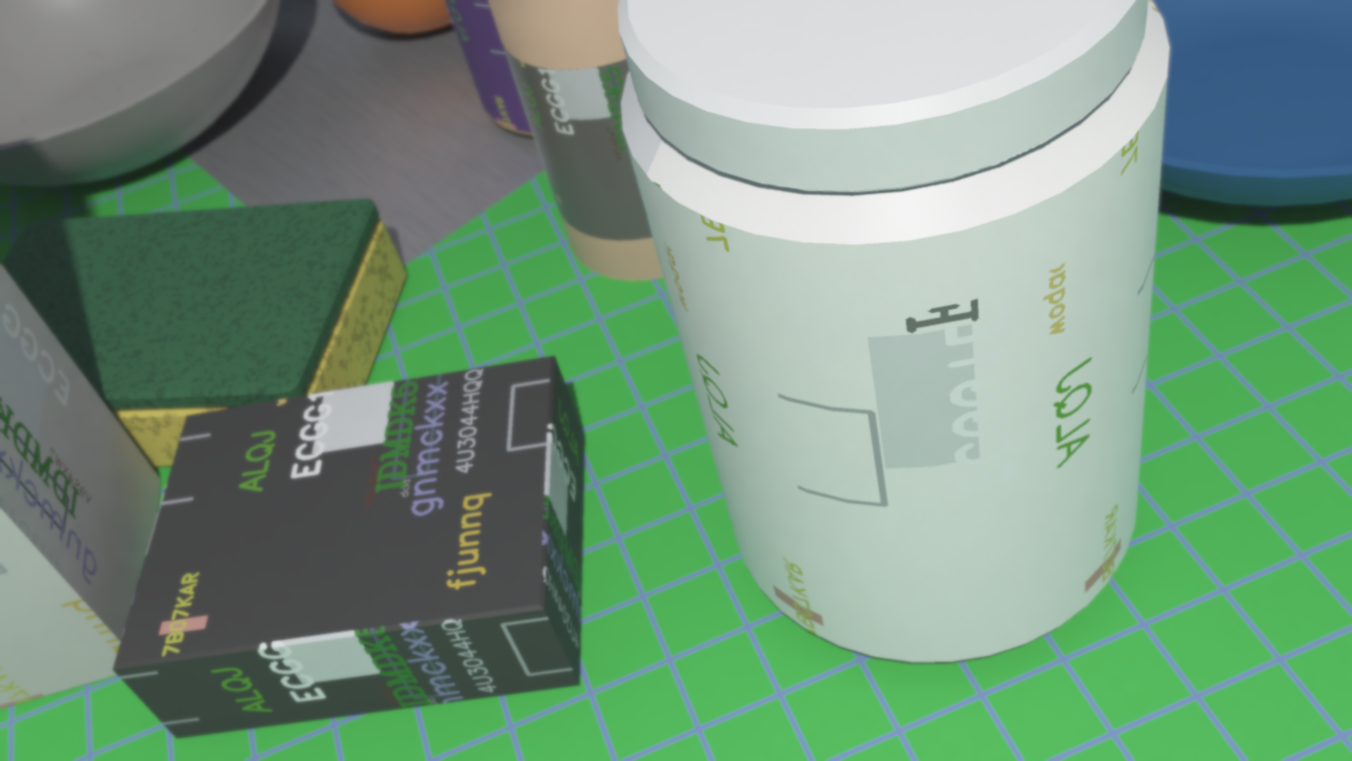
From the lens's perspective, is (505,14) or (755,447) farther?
(505,14)

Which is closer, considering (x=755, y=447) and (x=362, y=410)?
(x=755, y=447)

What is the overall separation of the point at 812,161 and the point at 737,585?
5.45 inches

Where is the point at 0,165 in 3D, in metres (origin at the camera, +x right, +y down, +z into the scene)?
(-0.210, -0.067, 0.428)

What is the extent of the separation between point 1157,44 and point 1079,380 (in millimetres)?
55

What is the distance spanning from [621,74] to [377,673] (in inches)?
6.00

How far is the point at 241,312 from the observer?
14.30 inches

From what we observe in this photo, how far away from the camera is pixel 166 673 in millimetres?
291

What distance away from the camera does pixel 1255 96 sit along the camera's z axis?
15.03 inches

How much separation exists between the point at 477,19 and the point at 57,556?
197 mm

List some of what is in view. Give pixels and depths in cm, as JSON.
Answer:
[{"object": "box", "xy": [364, 553], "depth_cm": 29.6}]

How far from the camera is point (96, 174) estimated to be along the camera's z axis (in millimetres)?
449

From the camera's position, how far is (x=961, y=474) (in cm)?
23.7

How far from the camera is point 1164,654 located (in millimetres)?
278

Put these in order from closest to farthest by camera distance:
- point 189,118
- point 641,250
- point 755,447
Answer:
1. point 755,447
2. point 641,250
3. point 189,118

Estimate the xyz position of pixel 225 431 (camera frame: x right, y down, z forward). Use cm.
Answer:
(-10.8, 1.2, 33.1)

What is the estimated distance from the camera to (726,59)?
202 mm

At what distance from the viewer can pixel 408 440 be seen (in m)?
0.317
